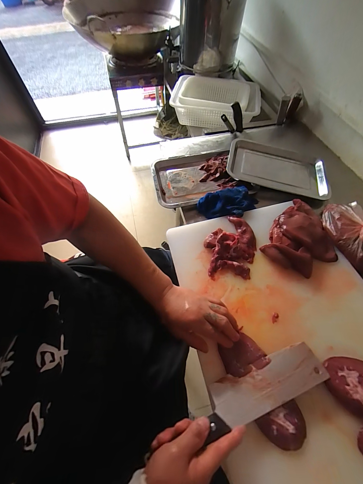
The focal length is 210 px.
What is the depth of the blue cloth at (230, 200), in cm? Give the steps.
Edge pixels: (197, 209), (255, 198)
True span ≈ 16.5 cm
Apparent span = √((255 − 197)² + (209 − 198)²) = 59 px
Distance from the camera = focal length × true span ÷ apparent span = 210 × 16.5 ÷ 59 = 58.7 cm
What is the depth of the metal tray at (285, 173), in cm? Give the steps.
Edge pixels: (227, 157), (328, 184)
True span ≈ 33.6 cm
Apparent span = √((328 − 227)² + (184 − 157)²) = 105 px
Distance from the camera = focal length × true span ÷ apparent span = 210 × 33.6 ÷ 105 = 67.2 cm
